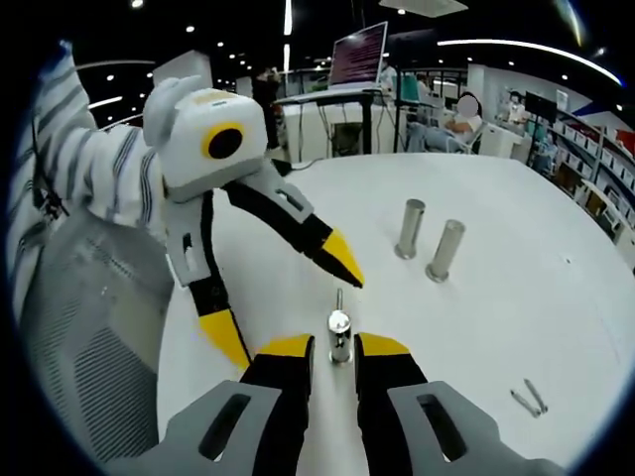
distance camera to the spot at (473, 312): 6.2 inches
measured depth of the spot at (180, 163): 3.6 inches
viewer distance to the spot at (248, 266): 8.9 inches
the spot at (410, 233) distance from viewpoint: 8.0 inches
